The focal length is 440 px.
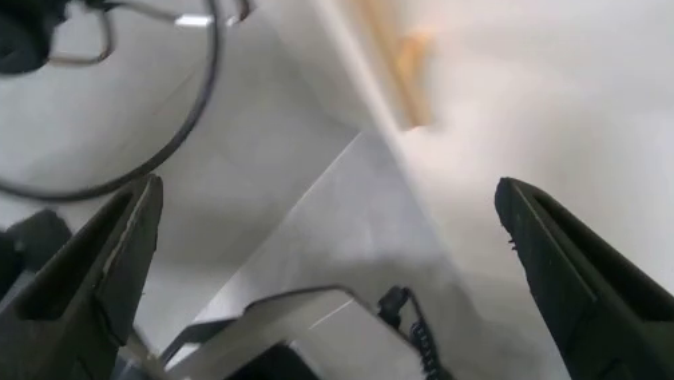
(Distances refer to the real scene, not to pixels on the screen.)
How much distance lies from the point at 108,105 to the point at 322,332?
1.521 ft

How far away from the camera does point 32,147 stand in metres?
0.59

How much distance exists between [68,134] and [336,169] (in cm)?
51.5

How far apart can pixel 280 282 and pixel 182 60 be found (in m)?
0.48

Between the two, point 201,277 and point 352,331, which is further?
point 201,277

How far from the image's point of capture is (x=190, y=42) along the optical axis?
645 mm

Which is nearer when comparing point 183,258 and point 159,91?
point 159,91

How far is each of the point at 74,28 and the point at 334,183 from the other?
1.800ft

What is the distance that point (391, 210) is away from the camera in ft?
2.75

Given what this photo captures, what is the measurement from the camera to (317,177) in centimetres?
95.7

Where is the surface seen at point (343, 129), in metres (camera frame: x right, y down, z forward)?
(0.011, -0.129, 0.933)

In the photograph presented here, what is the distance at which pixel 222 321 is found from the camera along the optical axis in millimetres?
680

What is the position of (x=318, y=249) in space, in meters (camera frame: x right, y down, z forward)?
(-0.038, 0.119, 0.874)

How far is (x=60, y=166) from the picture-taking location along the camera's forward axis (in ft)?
2.07

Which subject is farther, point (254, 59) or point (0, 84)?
point (254, 59)

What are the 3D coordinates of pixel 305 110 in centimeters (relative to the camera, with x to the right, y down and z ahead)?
(-6.2, -15.5, 84.8)

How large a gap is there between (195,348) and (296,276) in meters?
0.27

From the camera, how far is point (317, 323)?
2.144ft

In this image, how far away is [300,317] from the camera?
0.66 meters

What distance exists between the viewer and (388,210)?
84.0 cm

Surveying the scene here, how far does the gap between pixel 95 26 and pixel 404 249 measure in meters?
0.59
